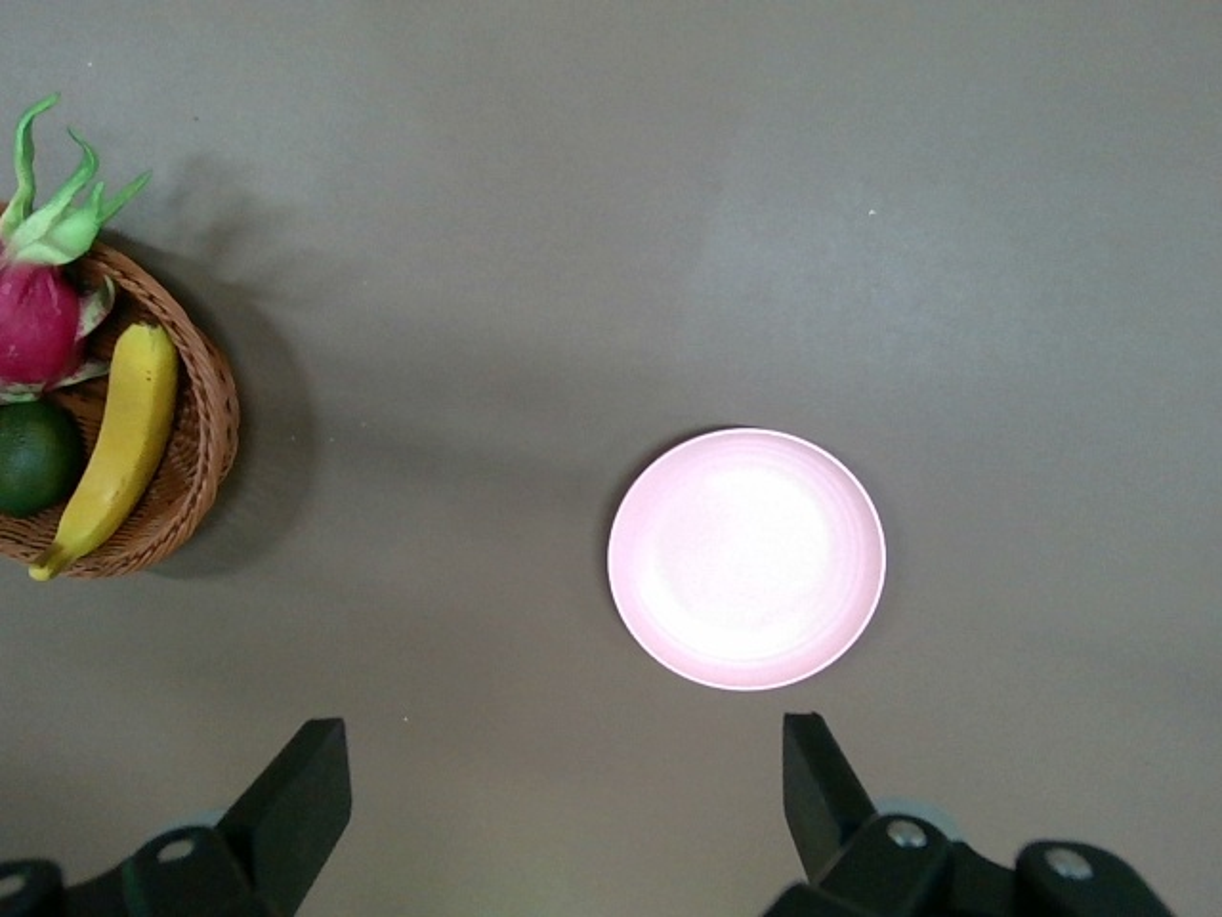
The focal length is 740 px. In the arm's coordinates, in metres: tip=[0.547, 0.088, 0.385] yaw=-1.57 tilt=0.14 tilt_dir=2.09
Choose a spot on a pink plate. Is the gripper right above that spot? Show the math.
Pink plate: pixel (749, 549)
Going straight down, the gripper lands at: (658, 446)
Gap right in the image ~ 0.068 m
Gap up in the image ~ -0.074 m
Image right, in the arm's axes = (cos(yaw), sin(yaw)) = (cos(-1.57), sin(-1.57)) = (0.001, -1.000)
Image up, in the arm's axes = (-sin(yaw), cos(yaw)) = (1.000, 0.001)
Move = gap right * image right + gap up * image up = 0.068 * (0.001, -1.000) + (-0.074) * (1.000, 0.001) = (-0.074, -0.068) m
Goal = tip + move = (0.547, 0.088) + (-0.074, -0.068) = (0.473, 0.020) m
Length of the move = sqrt((-0.074)**2 + (-0.068)**2) = 0.100 m
Lined up (within 0.02 m)? 0.100 >= 0.02, so no
